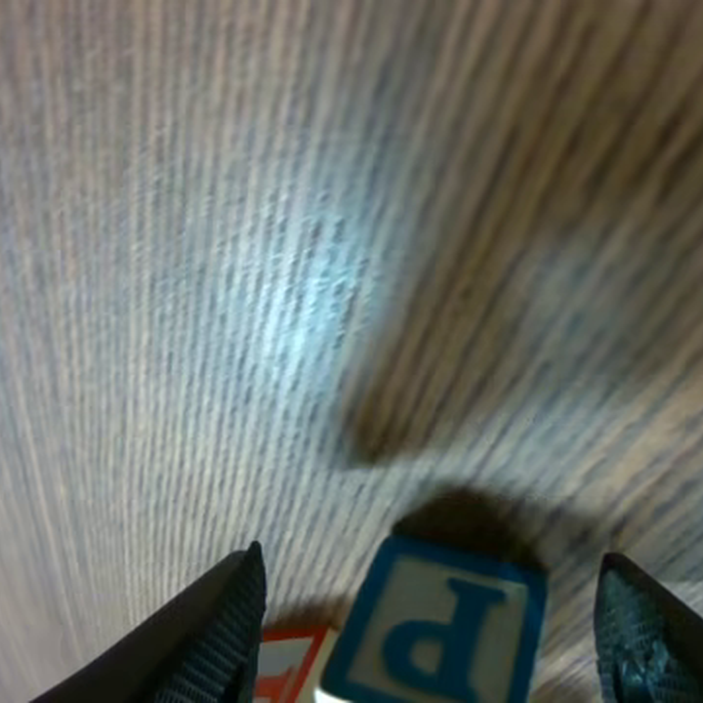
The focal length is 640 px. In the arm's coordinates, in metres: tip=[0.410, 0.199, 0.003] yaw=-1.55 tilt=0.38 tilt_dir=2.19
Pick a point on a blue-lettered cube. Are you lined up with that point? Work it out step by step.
Blue-lettered cube: at (438, 643)
Spot straight below the gripper: (452, 519)
Gap right in the picture ≈ 0.004 m
Gap up in the picture ≈ -0.009 m
Picture right, in the arm's axes = (cos(yaw), sin(yaw)) = (cos(-1.55), sin(-1.55)) = (0.021, -1.000)
Picture up, in the arm's axes = (-sin(yaw), cos(yaw)) = (1.000, 0.021)
Move = gap right × picture right + gap up × picture up = 0.004 × (0.021, -1.000) + (-0.009) × (1.000, 0.021) = (-0.009, -0.004) m
New position = tip + move = (0.410, 0.199) + (-0.009, -0.004) = (0.401, 0.195) m
Distance to move = √((-0.009)² + (-0.004)²) = 0.010 m
Lined up (within 0.02 m)? 0.010 < 0.02, so yes
